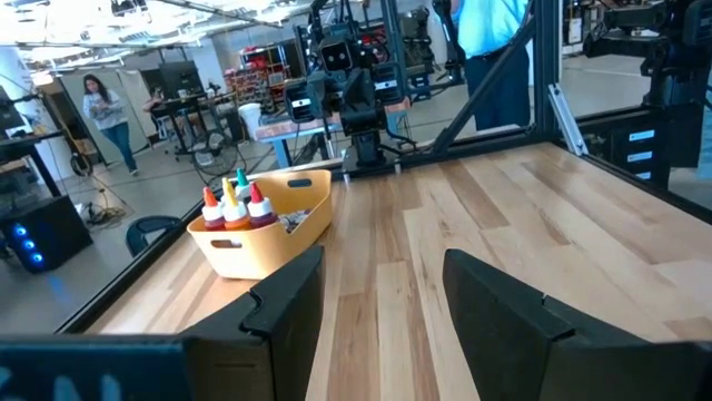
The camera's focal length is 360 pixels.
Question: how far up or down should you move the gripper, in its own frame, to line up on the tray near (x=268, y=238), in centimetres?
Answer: down 13 centimetres

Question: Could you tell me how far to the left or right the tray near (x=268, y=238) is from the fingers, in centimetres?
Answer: left 12 centimetres

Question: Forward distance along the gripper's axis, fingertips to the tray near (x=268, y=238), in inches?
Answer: 12 inches

